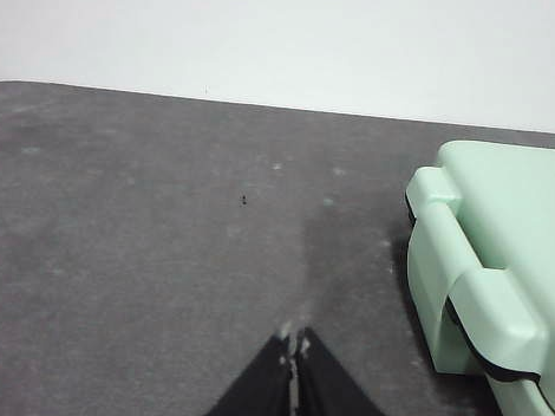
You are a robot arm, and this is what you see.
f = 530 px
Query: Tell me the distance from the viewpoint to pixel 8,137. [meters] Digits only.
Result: 0.544
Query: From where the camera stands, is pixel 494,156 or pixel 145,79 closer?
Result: pixel 494,156
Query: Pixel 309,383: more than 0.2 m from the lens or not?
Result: No
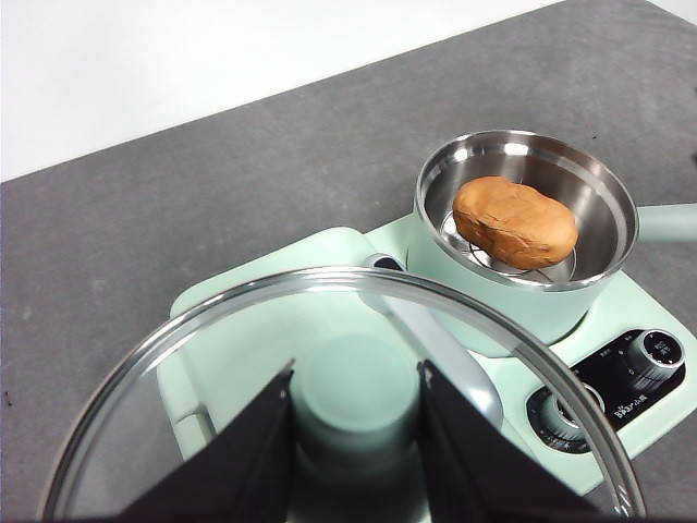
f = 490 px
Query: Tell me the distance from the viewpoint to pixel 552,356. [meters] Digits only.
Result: 0.164
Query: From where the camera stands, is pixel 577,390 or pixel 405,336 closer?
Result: pixel 577,390
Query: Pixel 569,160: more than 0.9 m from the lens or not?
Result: No
